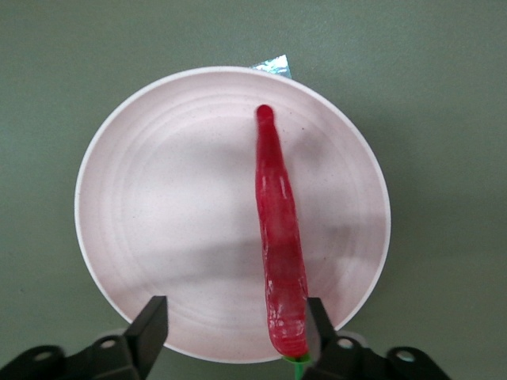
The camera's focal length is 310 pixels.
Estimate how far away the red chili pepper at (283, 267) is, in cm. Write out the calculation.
Physical span ≈ 15.8 cm
Edge pixels: (269, 106), (292, 357)
Span in pixels = √((292 − 269)² + (357 − 106)²) = 252 px
Distance from the camera = focal length × physical span ÷ span in pixels = 310 × 15.8 ÷ 252 = 19.4 cm
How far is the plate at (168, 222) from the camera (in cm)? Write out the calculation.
Physical span ≈ 19.4 cm
Edge pixels: (94, 280), (368, 145)
Span in pixels = √((368 − 94)² + (280 − 145)²) = 305 px
Distance from the camera = focal length × physical span ÷ span in pixels = 310 × 19.4 ÷ 305 = 19.7 cm
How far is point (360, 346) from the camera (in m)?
0.110
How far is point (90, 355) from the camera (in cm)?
10.5
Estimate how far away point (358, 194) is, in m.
0.191
